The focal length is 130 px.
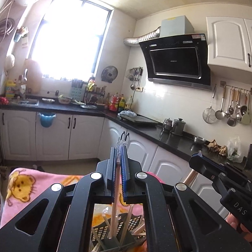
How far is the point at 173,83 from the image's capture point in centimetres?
138.4

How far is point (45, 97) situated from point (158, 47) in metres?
1.611

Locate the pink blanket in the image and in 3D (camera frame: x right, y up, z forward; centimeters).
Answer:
(20, 181), at (-44.4, -24.8, 35.8)

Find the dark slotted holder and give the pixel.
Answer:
(117, 245)

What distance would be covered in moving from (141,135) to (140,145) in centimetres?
10.1

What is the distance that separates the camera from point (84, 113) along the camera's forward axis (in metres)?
1.369

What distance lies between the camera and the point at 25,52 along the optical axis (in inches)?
41.38

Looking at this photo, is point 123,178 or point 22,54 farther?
point 22,54

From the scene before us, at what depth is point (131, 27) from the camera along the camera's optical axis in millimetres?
1923

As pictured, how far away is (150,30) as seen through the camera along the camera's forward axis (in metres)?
1.697

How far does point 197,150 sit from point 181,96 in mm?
740

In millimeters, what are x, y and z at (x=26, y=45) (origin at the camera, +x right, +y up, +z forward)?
(-1299, 1067, 1030)

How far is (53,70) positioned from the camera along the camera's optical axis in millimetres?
1468

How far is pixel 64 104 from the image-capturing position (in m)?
1.486

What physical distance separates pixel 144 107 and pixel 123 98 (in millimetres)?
389

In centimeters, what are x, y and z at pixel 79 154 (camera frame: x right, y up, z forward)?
(-58.6, -36.6, 149.7)

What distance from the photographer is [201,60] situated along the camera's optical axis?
952 mm

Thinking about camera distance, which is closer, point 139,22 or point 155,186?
point 155,186

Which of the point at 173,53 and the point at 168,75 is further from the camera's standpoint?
the point at 168,75
